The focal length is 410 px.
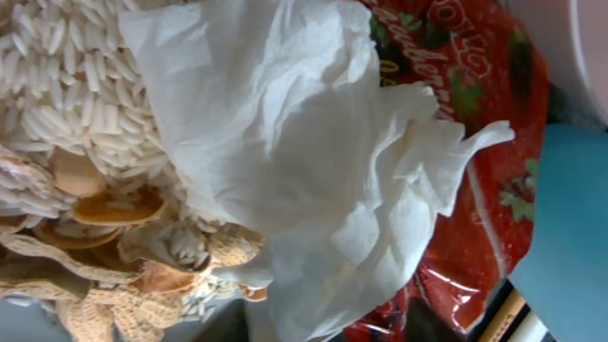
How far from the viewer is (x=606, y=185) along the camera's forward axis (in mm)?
108

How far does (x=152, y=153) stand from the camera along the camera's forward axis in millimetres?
94

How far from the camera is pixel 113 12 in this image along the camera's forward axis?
0.09m

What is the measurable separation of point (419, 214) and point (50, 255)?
8.2 centimetres

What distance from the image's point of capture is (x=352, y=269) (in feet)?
0.26

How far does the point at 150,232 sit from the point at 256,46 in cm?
5.6

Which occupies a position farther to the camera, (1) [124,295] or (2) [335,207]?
(1) [124,295]

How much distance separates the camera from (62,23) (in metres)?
0.08

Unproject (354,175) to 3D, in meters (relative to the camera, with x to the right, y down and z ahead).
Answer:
(0.009, 0.001, 0.076)

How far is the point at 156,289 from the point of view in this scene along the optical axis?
11.5cm

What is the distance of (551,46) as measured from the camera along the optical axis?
0.285 feet

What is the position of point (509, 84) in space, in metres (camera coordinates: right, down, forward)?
(0.042, -0.018, 0.082)

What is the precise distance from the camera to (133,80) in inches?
3.47

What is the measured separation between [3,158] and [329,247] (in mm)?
67

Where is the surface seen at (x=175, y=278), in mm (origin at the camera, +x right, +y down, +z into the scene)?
(-36, 30, 117)

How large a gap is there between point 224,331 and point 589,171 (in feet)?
0.36

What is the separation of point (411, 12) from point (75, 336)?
4.86 inches

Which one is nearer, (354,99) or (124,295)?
(354,99)

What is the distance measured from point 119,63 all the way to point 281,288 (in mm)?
56

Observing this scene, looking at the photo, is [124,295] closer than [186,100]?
No

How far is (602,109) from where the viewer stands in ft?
0.29
